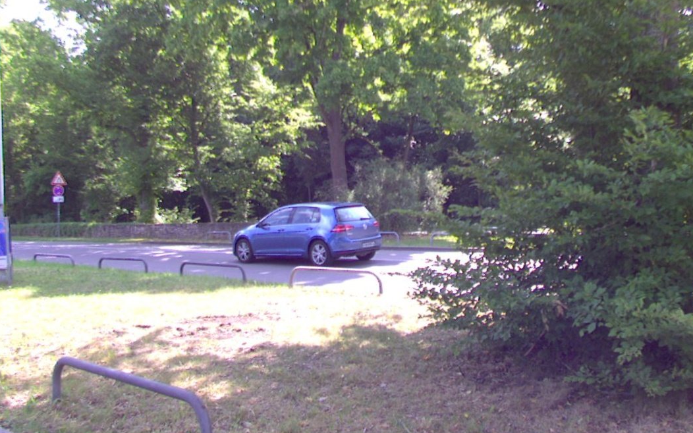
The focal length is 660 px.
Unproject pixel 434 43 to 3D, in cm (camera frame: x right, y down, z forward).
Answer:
(72, -138, 530)

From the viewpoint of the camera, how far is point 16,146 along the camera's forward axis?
47.2 metres

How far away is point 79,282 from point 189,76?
1894 cm

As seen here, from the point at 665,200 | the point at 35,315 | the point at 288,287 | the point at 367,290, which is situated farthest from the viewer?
the point at 288,287

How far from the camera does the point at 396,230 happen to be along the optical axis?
48.0 ft

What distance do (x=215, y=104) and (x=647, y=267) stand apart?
28312 mm

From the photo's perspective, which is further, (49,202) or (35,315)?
(49,202)

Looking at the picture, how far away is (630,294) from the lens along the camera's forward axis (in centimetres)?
394

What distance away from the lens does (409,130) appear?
41.8 metres

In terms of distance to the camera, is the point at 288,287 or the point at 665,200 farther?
the point at 288,287

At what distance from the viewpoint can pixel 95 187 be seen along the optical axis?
3835cm

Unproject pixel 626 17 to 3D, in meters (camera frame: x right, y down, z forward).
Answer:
(1.82, -1.26, 4.18)

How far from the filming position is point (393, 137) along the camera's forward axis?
44520 millimetres

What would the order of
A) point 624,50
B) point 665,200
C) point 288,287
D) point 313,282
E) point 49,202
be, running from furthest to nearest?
point 49,202 → point 313,282 → point 288,287 → point 624,50 → point 665,200

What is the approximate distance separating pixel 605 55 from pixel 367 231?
9787 mm

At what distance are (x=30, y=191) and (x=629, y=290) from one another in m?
45.2

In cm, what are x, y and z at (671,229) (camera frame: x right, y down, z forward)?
(197, 8, 392)

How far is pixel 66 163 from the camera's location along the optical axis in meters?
39.2

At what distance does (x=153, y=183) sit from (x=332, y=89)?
55.9ft

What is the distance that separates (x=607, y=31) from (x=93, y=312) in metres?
6.86

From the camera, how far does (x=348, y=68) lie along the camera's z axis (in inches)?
965

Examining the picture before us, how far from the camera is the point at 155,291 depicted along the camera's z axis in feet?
33.6
